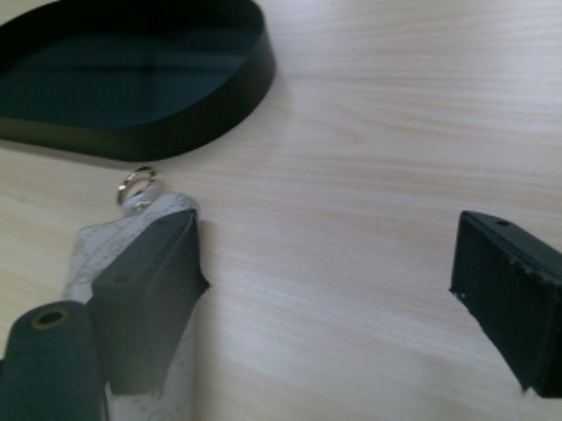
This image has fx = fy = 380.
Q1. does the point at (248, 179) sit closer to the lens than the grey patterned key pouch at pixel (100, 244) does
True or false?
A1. false

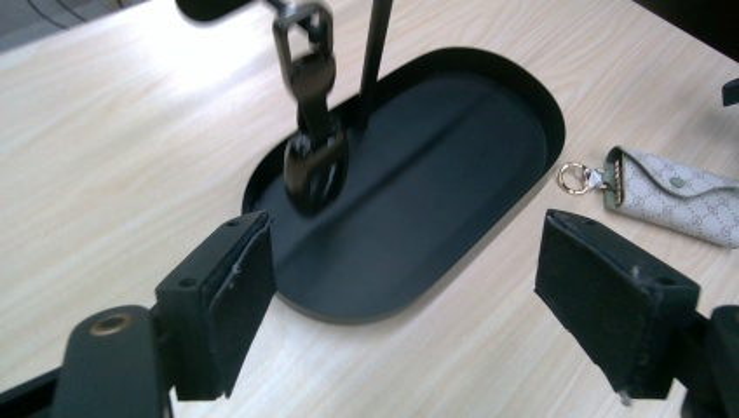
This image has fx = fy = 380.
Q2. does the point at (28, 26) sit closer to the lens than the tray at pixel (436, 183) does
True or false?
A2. false

